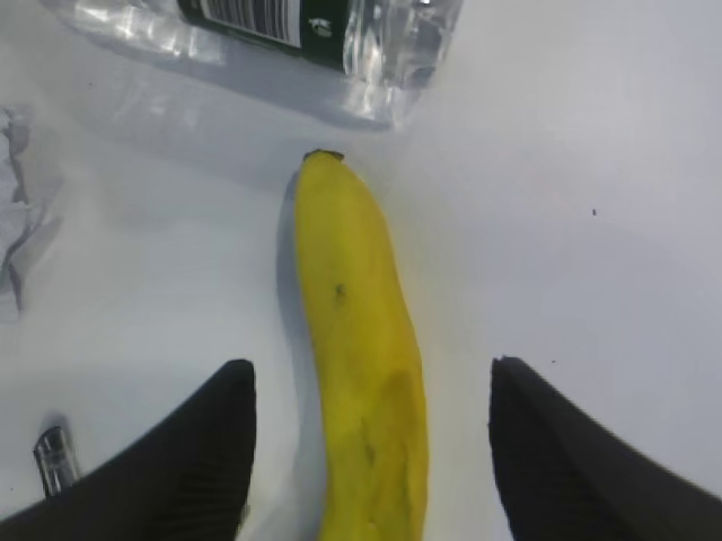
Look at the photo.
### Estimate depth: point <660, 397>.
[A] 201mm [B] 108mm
A

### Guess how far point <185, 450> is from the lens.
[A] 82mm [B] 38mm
A

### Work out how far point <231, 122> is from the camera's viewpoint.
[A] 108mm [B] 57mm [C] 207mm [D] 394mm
C

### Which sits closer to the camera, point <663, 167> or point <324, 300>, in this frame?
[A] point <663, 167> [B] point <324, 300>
B

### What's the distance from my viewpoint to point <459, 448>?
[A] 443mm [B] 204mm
B

